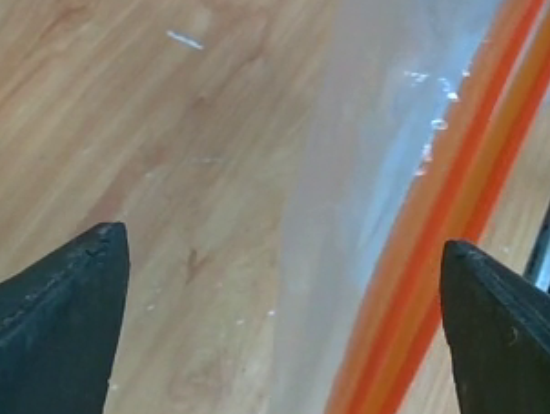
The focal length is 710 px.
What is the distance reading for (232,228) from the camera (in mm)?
455

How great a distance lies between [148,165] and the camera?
45.0cm

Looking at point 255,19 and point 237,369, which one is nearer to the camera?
point 237,369

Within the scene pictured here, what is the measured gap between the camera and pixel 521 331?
9.6cm

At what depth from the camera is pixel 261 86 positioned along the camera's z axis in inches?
19.58

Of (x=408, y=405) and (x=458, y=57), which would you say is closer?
(x=458, y=57)

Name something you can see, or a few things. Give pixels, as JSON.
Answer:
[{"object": "bag", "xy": [365, 132]}]

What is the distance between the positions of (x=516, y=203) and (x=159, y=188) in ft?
0.888

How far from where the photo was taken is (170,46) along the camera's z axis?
0.483m

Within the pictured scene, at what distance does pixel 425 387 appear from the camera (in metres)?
0.464

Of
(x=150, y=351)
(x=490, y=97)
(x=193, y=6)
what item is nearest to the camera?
(x=490, y=97)

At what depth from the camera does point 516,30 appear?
0.158m

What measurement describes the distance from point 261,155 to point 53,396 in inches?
14.95

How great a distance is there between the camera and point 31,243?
0.412 meters

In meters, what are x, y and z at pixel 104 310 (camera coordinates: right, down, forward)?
(-0.032, 0.019, 0.134)

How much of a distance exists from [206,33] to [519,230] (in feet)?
0.892

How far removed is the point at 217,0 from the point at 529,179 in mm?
274

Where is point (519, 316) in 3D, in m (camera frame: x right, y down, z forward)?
(0.034, 0.015, 0.099)
